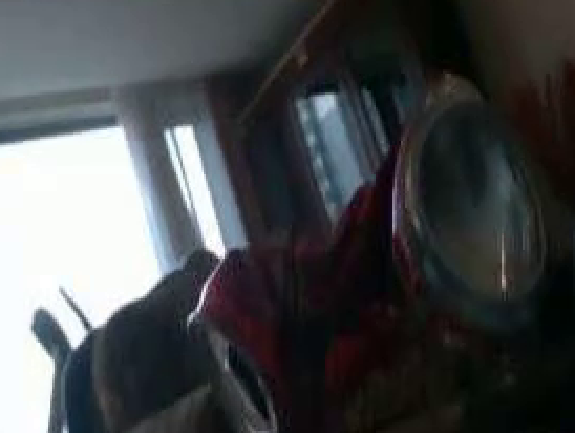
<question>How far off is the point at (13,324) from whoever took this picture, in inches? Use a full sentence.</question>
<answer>Along the camera's viewing axis, the point at (13,324) is 145.4 in out.</answer>
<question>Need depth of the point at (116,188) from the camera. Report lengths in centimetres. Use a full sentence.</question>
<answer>The point at (116,188) lies at roughly 423.3 cm from the camera.</answer>
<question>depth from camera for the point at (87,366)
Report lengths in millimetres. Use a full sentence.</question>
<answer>Seen from the camera, the point at (87,366) lies at a depth of 1862 mm.</answer>
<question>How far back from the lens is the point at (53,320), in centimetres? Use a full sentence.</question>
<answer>The point at (53,320) has a depth from the camera of 283.5 cm.</answer>
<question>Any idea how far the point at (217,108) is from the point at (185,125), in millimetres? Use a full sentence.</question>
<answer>distance from the point at (217,108) to the point at (185,125) is roughly 218 mm</answer>
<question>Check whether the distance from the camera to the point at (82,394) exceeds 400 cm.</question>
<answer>No.</answer>
